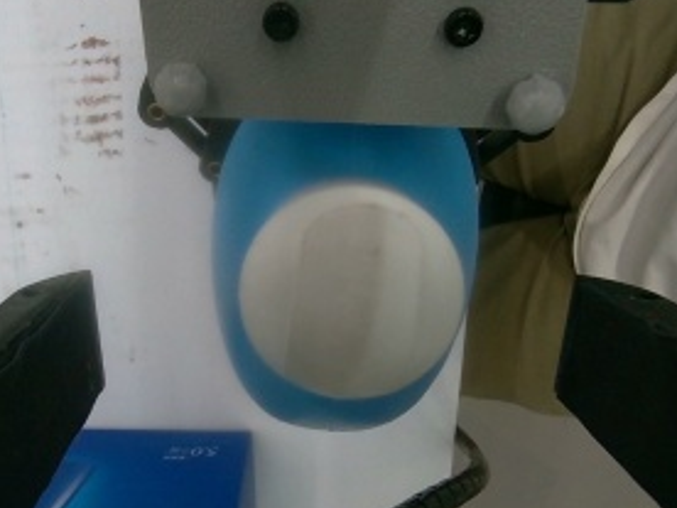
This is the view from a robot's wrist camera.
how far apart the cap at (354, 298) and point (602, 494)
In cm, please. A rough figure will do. 121 centimetres
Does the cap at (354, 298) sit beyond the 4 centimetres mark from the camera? yes
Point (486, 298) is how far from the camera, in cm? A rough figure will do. 49 centimetres
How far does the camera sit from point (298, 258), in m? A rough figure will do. 0.09 metres
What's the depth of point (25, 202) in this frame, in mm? 321 millimetres
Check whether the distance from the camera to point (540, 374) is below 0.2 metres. no
